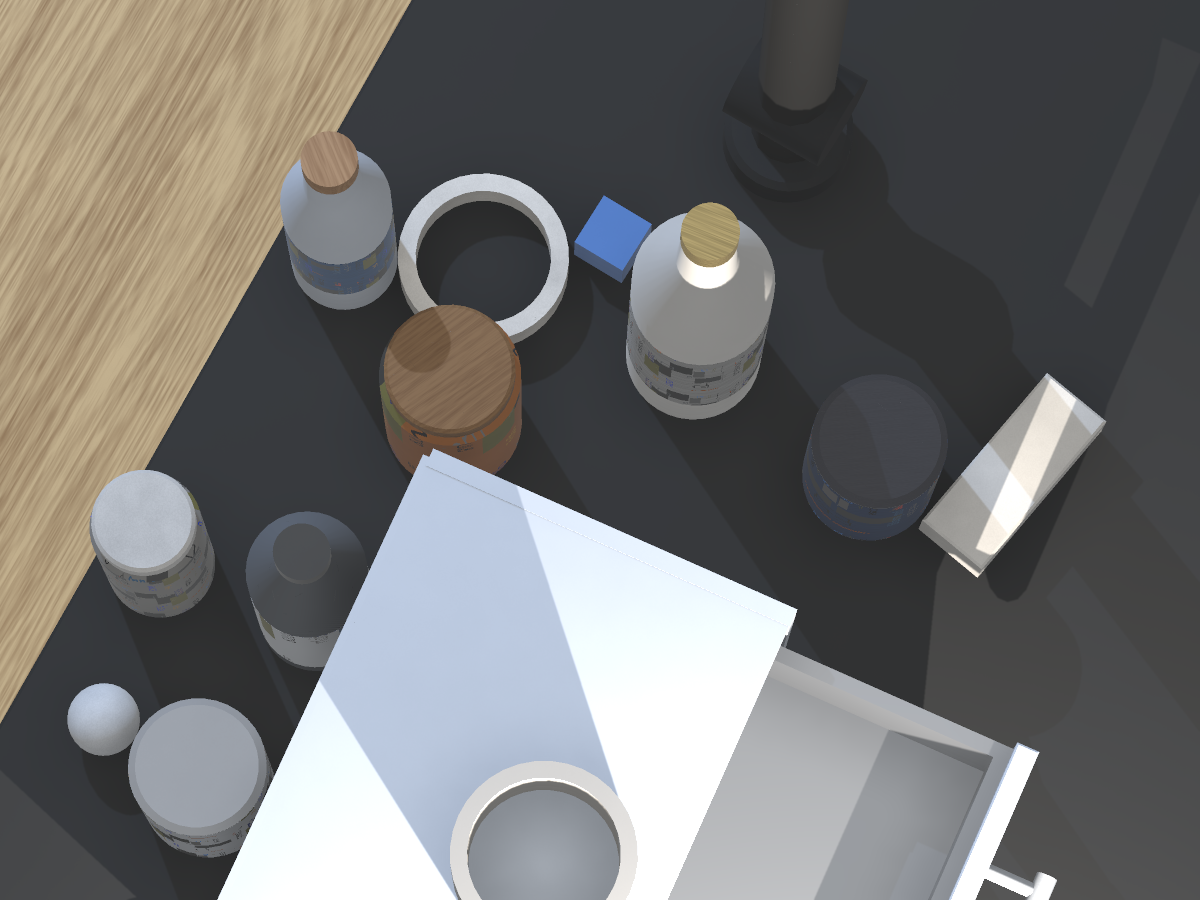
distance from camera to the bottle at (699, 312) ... 9.1 feet
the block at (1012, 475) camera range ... 9.7 feet
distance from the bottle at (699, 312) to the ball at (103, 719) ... 1.4 feet
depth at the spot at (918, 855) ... 9.1 feet
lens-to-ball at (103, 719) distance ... 9.6 feet
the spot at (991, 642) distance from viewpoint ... 9.8 feet
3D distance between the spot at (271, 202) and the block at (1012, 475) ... 3.3 feet
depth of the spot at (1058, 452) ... 9.7 feet
